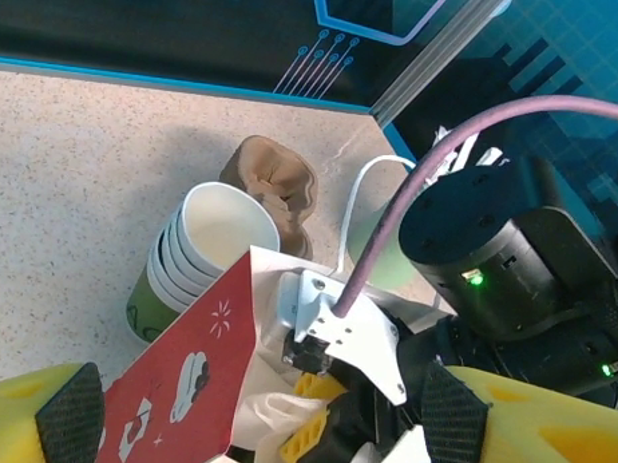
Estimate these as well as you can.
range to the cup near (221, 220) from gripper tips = 35.2 centimetres
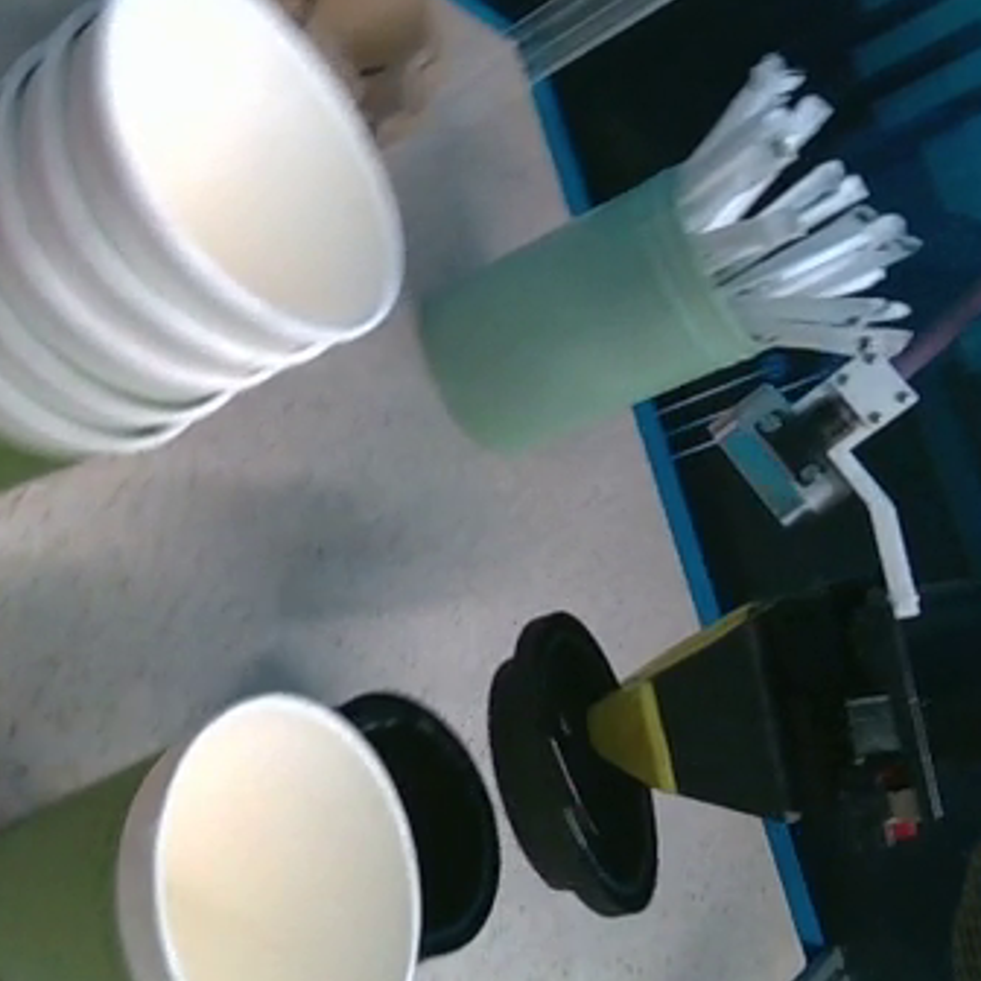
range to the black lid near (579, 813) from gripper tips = 24.5 centimetres
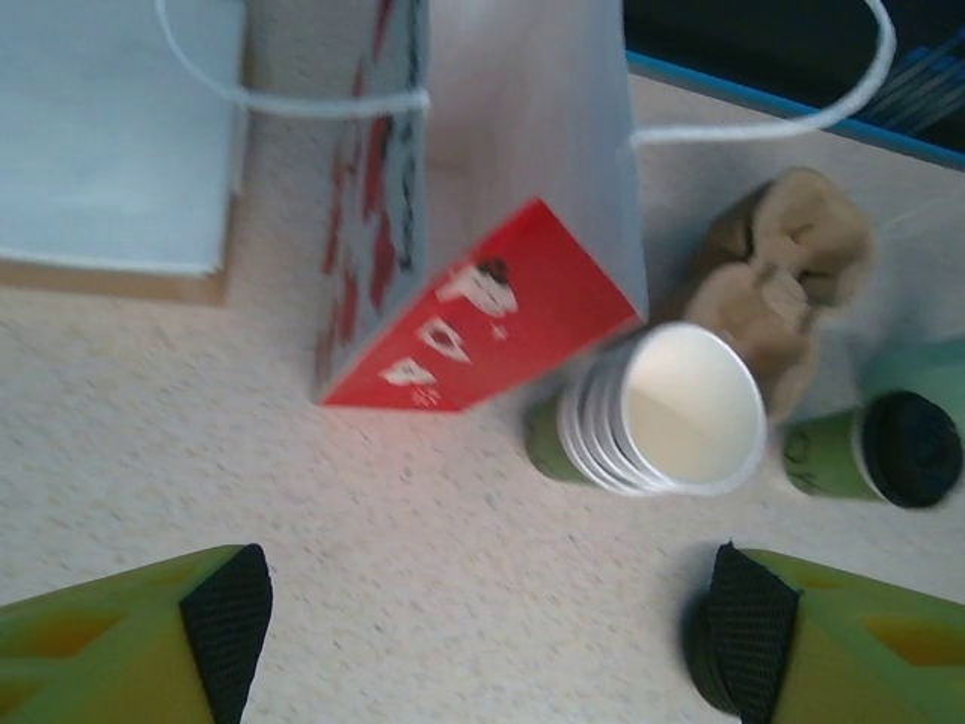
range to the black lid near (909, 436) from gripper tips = 44.8 centimetres
